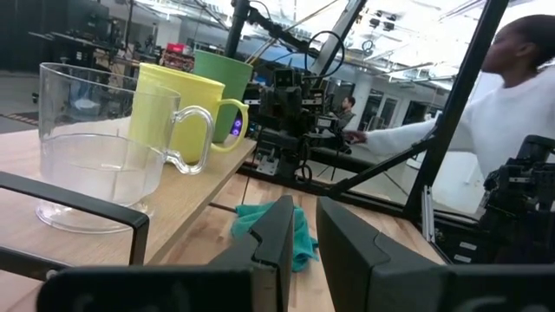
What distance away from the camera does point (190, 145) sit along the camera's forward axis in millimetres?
292

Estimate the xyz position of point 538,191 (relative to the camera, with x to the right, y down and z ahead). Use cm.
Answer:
(65.4, 8.4, 70.2)

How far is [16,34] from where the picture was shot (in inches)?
157.27

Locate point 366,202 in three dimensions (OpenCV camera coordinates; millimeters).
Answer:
(236, 119, 765)

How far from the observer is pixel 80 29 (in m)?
4.399

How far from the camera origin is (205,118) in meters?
0.190

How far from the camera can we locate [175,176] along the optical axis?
278mm

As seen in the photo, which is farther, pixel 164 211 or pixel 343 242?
pixel 164 211

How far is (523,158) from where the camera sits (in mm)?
716

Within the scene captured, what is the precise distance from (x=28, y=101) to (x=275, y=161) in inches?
164.74

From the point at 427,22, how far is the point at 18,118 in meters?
5.663

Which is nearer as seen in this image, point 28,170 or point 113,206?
point 113,206

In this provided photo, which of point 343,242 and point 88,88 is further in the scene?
point 88,88

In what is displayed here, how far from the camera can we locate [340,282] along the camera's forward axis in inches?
3.03

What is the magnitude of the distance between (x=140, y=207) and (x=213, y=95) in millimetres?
137

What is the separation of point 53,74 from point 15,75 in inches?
225.85

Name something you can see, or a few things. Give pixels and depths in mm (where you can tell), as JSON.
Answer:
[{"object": "white sleeve", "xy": [451, 132], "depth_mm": 720}, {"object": "clear glass cup", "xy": [101, 156]}]

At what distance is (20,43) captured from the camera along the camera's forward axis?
405.9 centimetres
